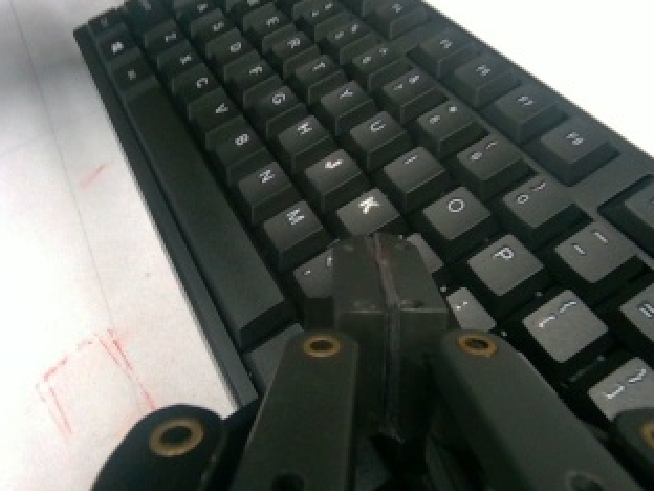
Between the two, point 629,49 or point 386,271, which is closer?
point 386,271

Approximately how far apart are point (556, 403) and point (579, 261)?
0.204 ft

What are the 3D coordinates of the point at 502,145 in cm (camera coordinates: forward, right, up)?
(13.0, 5.0, 2.8)

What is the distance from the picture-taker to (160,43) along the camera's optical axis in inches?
7.48

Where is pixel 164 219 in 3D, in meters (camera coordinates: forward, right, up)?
(0.146, -0.052, 0.008)

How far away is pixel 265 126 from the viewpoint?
0.501 ft

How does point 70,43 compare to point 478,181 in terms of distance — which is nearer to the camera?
point 478,181

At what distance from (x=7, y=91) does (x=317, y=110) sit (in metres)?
0.170

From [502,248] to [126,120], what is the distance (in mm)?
143

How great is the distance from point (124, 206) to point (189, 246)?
0.160 feet

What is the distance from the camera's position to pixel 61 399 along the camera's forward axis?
134 mm

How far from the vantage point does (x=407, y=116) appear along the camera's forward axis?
0.474 ft

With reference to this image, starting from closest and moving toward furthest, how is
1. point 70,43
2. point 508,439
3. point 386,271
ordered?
point 508,439, point 386,271, point 70,43

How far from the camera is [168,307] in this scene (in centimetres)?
14.5

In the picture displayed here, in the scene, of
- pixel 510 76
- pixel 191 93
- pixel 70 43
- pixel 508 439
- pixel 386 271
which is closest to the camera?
pixel 508 439

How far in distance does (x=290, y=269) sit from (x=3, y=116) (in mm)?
179

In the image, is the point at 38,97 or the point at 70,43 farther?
the point at 70,43

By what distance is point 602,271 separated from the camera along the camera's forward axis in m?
0.105

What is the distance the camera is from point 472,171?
12.7 centimetres

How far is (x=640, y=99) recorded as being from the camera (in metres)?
0.159

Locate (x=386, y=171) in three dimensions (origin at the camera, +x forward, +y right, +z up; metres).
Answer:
(0.132, 0.017, 0.022)

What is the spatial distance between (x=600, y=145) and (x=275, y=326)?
10.0cm

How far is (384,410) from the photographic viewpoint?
78 millimetres
